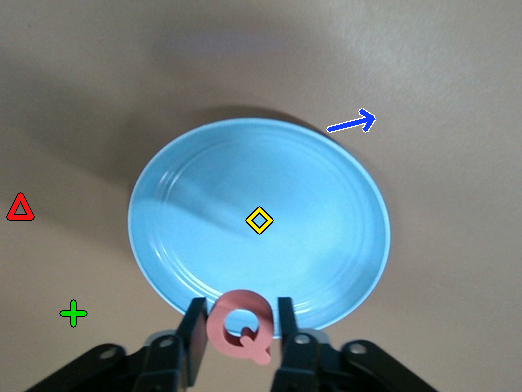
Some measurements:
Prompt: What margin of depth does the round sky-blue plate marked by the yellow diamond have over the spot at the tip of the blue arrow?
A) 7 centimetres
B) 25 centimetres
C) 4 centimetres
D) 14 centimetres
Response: C)

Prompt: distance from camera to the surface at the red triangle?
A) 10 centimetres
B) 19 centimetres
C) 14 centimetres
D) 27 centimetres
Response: D)

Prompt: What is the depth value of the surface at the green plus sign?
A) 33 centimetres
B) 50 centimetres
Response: A)

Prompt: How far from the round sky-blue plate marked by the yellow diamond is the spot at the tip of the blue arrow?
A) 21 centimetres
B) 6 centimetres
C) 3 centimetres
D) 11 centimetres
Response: D)

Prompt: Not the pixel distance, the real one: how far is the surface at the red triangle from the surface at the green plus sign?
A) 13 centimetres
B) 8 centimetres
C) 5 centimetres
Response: A)

